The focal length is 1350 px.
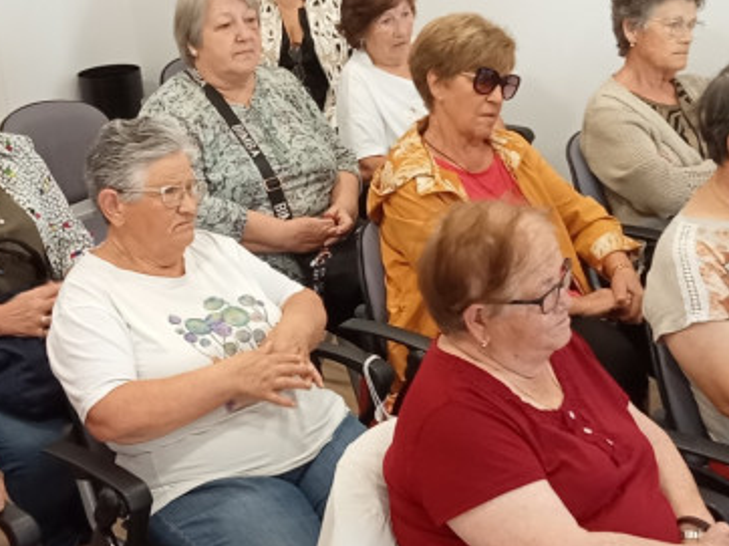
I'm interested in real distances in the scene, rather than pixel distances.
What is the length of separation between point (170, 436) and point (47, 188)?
88 cm

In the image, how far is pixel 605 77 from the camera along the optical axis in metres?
4.22

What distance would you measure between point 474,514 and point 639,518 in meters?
0.31

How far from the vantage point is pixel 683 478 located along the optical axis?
7.26 feet

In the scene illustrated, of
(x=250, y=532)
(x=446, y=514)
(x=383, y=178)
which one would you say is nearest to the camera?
(x=446, y=514)

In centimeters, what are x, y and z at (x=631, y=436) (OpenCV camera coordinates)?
(41, 25, 213)

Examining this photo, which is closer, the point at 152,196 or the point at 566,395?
the point at 566,395

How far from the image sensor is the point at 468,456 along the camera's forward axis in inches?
73.0

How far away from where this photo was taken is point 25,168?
309 cm

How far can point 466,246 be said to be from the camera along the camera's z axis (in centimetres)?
195

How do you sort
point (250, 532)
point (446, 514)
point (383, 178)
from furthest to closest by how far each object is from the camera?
point (383, 178) > point (250, 532) > point (446, 514)

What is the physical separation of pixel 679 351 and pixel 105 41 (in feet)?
12.0

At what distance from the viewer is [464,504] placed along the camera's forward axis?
6.08ft

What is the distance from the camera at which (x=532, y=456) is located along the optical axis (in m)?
1.91

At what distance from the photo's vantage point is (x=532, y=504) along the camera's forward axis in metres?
1.86

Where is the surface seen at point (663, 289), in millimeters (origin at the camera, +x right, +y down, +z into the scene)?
(554, 31, 2561)

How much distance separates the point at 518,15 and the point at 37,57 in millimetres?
2054

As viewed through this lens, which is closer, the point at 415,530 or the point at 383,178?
the point at 415,530

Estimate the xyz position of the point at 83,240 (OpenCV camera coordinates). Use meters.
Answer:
(-0.65, -0.07, 3.11)

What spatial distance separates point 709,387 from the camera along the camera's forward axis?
8.27ft

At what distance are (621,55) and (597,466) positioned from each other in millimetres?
2087

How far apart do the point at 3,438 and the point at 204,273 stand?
0.61m
